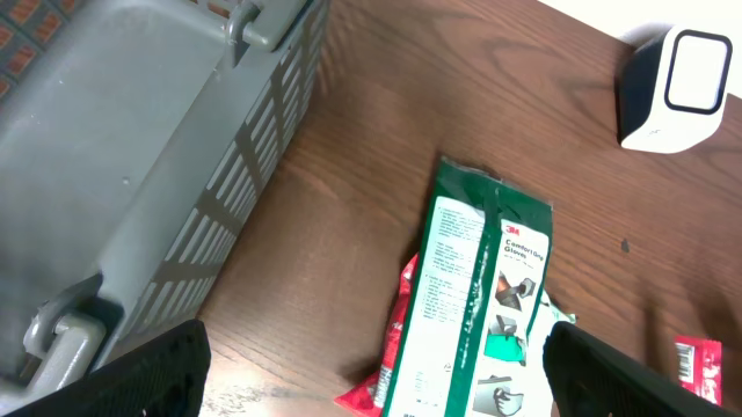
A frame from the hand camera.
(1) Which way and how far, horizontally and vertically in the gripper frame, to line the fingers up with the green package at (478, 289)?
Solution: right: 3.9 inches, down: 5.9 inches
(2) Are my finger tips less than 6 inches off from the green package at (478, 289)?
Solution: no
